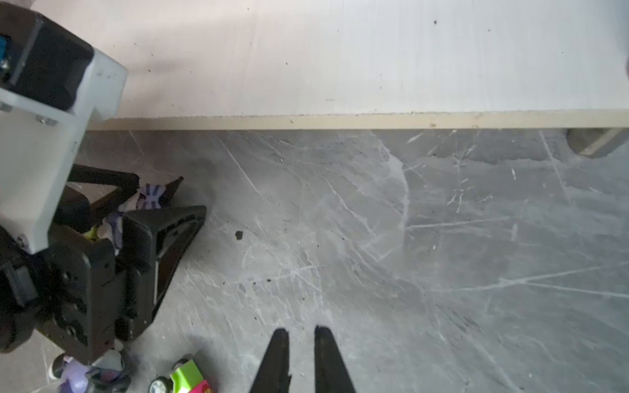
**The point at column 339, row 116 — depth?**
17.7cm.

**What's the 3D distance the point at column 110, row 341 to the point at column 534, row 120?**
24.5cm.

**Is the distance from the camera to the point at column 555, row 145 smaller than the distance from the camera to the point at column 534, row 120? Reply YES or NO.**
NO.

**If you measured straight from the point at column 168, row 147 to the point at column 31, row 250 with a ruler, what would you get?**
15.9cm.

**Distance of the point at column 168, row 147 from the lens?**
27.7cm.

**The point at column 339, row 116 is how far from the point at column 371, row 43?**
5.1cm.

